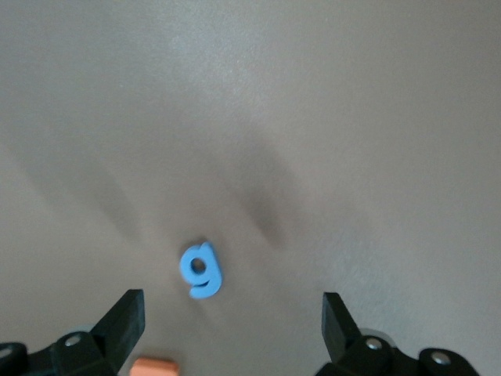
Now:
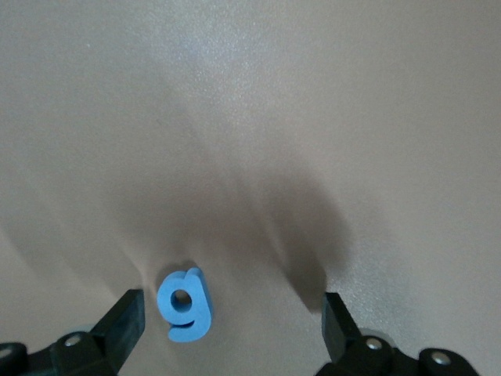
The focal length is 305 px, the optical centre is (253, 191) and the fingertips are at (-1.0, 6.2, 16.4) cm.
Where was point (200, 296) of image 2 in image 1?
[212, 263]
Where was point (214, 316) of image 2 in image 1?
[224, 278]
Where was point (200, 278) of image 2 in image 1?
[211, 249]
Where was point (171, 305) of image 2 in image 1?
[190, 270]
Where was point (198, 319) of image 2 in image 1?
[211, 280]
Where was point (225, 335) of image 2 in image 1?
[233, 293]
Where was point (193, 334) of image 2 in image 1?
[208, 292]
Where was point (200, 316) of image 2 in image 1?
[212, 278]
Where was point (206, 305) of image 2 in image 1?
[217, 269]
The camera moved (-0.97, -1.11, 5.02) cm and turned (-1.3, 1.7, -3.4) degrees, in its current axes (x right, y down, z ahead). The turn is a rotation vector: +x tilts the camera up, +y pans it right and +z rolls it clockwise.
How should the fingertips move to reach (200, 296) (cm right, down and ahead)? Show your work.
In image 1: (212, 263)
Lens distortion: small
Corrected for the turn = (212, 263) rotated by (1.3, -1.7, 3.4) degrees = (199, 253)
Disparity in y = 253 − 296 = -43 px
Pixels from centre = 253 − 191 = 62 px
Depth = (focal length × move down − pixels from centre × move ahead) / disparity = (305 × (-1.11) − 62 × 5.02) / (-43) = (-338.55 − 311.24) / (-43) = -649.79 / (-43) = 15.1 cm
Right of the camera = (x − centre x) × depth / focal length = (200 − 253) × 15.1 / 305 = -2.6 cm
Down from the camera = (y − centre y) × depth / focal length = (296 − 191) × 15.1 / 305 = 5.2 cm
From the fingertips = (right, down, depth) − fingertips = (-2.6, 5.2, 15.1) − (-1.0, 6.2, 16.4) = (-1.6, -1.0, -1.3) cm
Is that point where the fingertips would close? maybe
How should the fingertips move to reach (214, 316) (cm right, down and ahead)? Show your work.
In image 1: (224, 278)
Lens distortion: small
Corrected for the turn = (224, 278) rotated by (1.3, -1.7, 3.4) degrees = (210, 269)
Disparity in y = 269 − 316 = -47 px
Pixels from centre = 269 − 191 = 78 px
Depth = (focal length × move down − pixels from centre × move ahead) / disparity = (305 × (-1.11) − 78 × 5.02) / (-47) = (-338.55 − 391.56) / (-47) = -730.11 / (-47) = 15.5 cm
Right of the camera = (x − centre x) × depth / focal length = (214 − 253) × 15.5 / 305 = -2.0 cm
Down from the camera = (y − centre y) × depth / focal length = (316 − 191) × 15.5 / 305 = 6.4 cm
From the fingertips = (right, down, depth) − fingertips = (-2.0, 6.4, 15.5) − (-1.0, 6.2, 16.4) = (-1.0, 0.2, -0.9) cm
Is that point where the fingertips would close? yes
